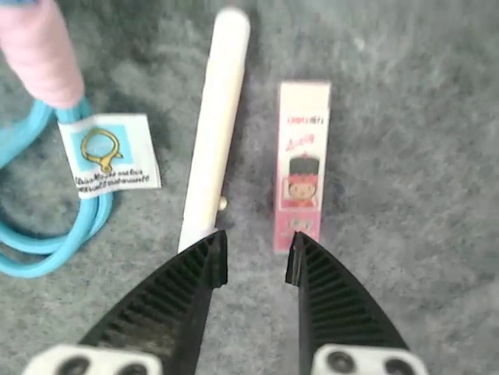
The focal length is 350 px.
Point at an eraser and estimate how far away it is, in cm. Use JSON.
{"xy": [304, 99], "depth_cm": 10.8}
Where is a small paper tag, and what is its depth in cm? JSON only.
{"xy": [110, 151], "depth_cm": 12.1}
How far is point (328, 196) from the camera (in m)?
0.14
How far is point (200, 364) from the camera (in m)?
0.16
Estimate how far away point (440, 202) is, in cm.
13.7
